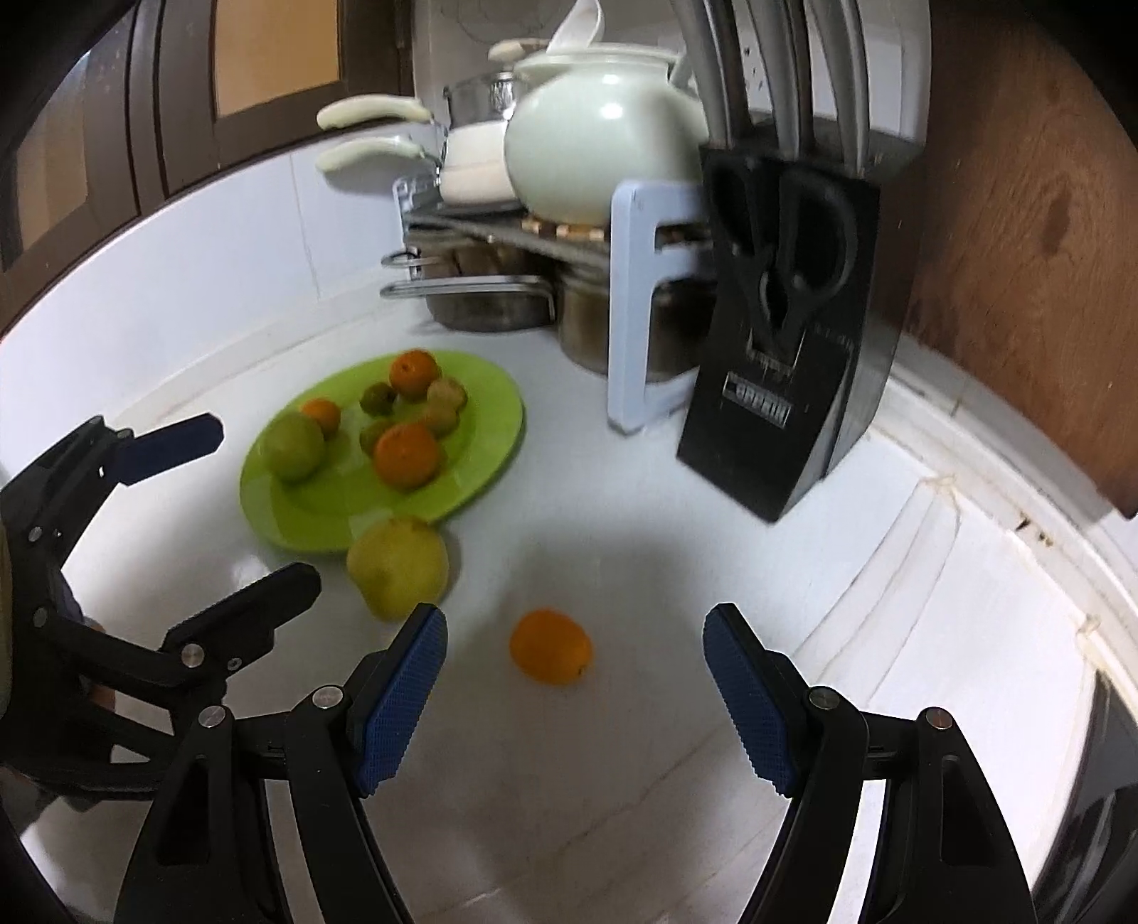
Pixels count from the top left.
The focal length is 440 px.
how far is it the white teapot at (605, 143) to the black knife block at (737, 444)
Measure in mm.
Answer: 194 mm.
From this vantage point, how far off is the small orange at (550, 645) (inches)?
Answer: 7 in.
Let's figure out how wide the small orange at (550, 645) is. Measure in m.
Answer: 0.04 m.
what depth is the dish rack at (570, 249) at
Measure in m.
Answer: 0.24 m.
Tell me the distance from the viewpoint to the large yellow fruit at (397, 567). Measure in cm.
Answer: 18 cm.
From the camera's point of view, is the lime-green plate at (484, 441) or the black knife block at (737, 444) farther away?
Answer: The lime-green plate.
